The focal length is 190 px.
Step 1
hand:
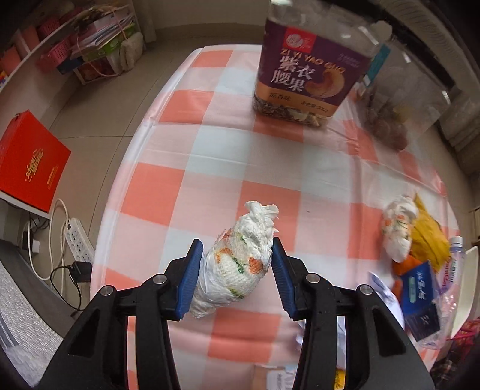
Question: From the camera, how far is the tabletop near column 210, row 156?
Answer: Approx. 180 mm

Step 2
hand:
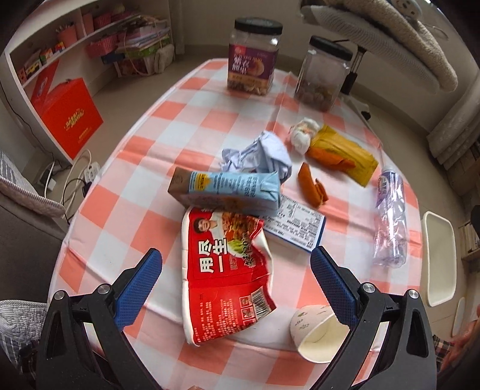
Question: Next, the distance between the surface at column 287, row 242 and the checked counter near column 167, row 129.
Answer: Approx. 268 mm

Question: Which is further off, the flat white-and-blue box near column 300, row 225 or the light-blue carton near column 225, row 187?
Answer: The flat white-and-blue box

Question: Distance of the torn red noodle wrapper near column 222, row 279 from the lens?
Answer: Approx. 166 mm

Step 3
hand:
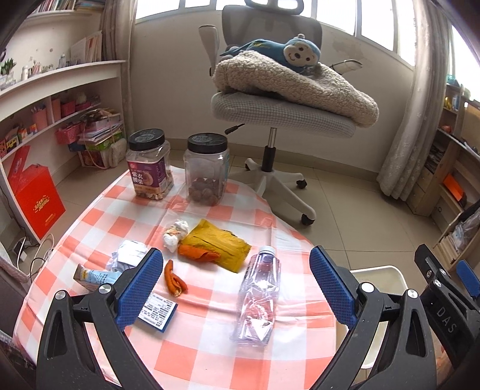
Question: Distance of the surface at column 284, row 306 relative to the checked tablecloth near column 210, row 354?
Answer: Approx. 148 mm

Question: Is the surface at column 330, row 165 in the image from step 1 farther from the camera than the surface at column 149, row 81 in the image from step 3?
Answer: No

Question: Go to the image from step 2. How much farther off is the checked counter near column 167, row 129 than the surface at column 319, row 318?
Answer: Approx. 174 mm

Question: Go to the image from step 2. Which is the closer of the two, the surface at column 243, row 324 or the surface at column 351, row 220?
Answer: The surface at column 243, row 324

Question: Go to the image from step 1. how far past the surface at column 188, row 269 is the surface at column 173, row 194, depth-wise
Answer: Approx. 79 mm

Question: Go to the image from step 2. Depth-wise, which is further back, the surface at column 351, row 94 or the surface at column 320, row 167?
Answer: The surface at column 351, row 94

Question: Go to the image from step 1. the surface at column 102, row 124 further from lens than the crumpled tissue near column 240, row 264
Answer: Yes

